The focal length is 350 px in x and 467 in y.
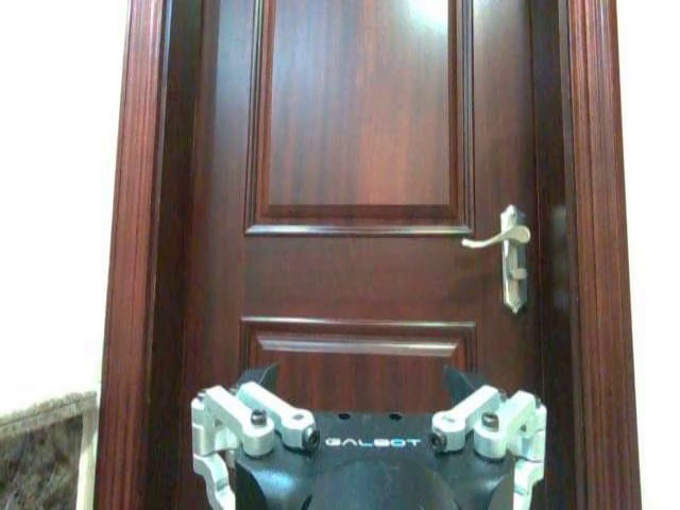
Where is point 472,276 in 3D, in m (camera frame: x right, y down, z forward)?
(0.235, 0.024, 0.632)

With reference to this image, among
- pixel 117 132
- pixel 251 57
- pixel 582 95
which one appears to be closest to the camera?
pixel 582 95

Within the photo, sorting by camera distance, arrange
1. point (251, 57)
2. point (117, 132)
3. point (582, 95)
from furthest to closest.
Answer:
point (251, 57), point (117, 132), point (582, 95)

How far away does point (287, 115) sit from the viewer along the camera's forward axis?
686 millimetres

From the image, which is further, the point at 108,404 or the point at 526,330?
the point at 526,330

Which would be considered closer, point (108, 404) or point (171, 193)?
point (108, 404)

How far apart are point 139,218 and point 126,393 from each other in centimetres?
21.4

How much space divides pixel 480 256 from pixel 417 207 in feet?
0.443

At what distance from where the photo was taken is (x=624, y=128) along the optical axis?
538 mm

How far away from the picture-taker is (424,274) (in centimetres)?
64.0

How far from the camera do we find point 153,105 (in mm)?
587

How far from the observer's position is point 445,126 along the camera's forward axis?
2.168 ft

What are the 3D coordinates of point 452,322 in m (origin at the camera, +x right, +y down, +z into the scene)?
(0.197, 0.087, 0.629)

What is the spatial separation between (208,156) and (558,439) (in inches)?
28.90

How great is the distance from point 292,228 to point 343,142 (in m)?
0.161

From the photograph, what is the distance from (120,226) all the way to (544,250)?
72.8cm

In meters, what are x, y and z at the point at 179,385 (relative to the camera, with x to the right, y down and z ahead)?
(-0.309, 0.176, 0.638)

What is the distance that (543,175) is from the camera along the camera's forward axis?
24.14 inches

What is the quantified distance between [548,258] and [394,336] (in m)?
0.285

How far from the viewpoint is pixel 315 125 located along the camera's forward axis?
0.681 m

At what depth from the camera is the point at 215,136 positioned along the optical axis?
27.21 inches

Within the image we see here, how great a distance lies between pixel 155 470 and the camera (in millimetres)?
579

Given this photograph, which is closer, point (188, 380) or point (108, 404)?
point (108, 404)
